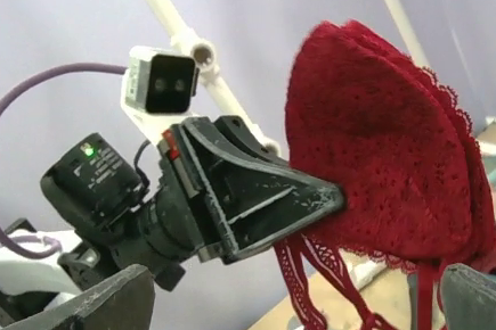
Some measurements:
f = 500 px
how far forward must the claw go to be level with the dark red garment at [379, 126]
It's 105 mm.
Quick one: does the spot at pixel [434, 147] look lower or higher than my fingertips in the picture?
In the picture, the spot at pixel [434, 147] appears higher than the fingertips.
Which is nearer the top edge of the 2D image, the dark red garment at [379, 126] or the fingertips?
The dark red garment at [379, 126] is closer to the top edge than the fingertips.
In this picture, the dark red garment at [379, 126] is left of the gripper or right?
That's right.
